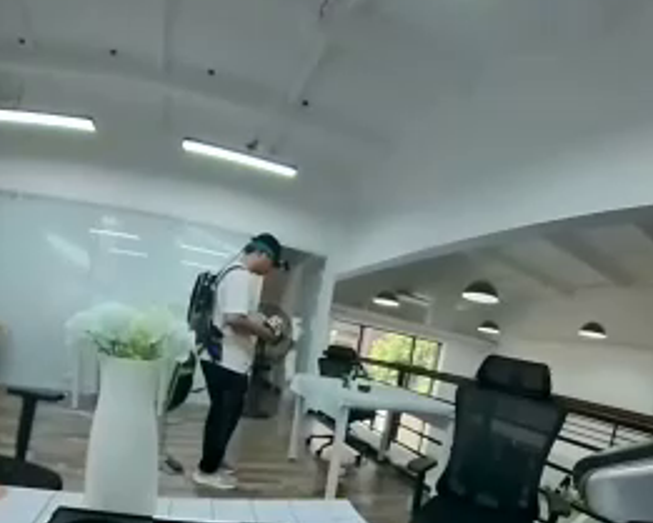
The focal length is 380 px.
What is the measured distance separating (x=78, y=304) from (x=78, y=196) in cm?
131.0

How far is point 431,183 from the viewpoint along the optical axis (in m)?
3.92

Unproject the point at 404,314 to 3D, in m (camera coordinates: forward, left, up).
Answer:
(5.795, -1.198, -0.781)

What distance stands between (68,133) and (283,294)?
3569 millimetres

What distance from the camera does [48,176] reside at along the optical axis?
434.6 cm

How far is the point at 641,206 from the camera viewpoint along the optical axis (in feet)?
5.96

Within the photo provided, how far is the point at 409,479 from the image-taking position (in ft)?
9.46

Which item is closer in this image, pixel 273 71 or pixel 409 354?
pixel 273 71

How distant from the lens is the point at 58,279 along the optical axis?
414.9cm

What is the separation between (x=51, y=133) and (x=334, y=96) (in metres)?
3.43

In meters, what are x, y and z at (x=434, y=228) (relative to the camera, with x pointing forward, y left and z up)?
(3.695, -1.025, 0.341)

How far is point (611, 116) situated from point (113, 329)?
9.394ft

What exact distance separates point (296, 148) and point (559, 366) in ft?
14.74

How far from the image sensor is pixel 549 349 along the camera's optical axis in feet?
14.93

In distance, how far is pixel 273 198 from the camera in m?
5.38

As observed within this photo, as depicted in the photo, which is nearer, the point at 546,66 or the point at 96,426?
the point at 96,426

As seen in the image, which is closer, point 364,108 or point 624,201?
point 624,201

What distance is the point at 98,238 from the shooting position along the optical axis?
4.44 metres

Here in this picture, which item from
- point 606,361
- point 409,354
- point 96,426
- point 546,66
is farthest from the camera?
point 409,354

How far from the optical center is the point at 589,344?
13.345 ft

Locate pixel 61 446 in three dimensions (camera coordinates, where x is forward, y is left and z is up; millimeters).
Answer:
(2356, 2083, -1244)

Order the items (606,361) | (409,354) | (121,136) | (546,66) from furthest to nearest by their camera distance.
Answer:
(409,354), (121,136), (606,361), (546,66)

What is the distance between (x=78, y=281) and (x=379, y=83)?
3948 millimetres
